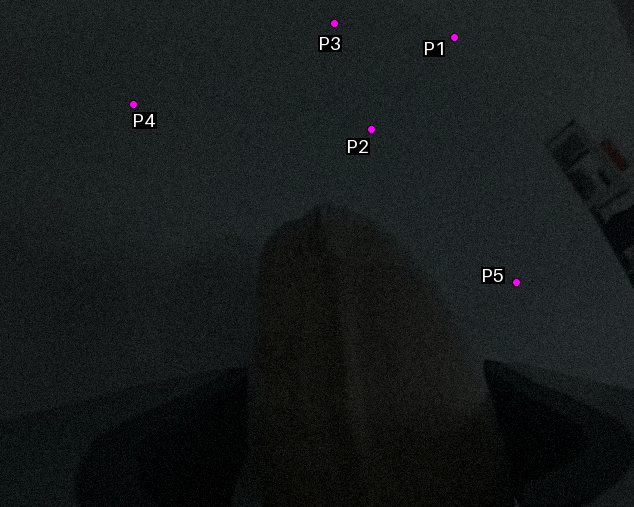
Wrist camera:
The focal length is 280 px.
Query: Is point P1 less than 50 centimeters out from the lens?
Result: No
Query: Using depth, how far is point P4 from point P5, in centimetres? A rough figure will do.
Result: 37 centimeters
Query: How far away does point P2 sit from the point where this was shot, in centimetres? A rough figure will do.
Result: 27 centimeters
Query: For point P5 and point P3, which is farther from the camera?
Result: Point P3
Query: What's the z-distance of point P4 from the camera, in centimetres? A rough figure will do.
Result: 19 centimeters
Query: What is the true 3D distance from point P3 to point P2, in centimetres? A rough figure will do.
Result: 29 centimeters
